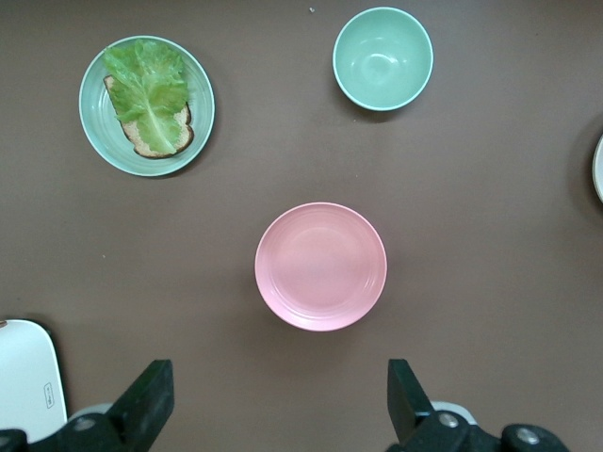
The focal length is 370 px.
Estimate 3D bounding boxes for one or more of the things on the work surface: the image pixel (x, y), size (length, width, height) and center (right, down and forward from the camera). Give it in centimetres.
- green bowl: [382, 57], [13.5, 13.5, 3.6], [11.4, -23.6, 52.2] cm
- light green plate: [101, 127], [19.9, 19.8, 2.0], [-22.9, -17.6, 54.6] cm
- pink plate: [320, 266], [19.1, 19.0, 2.3], [3.0, 6.1, 55.8] cm

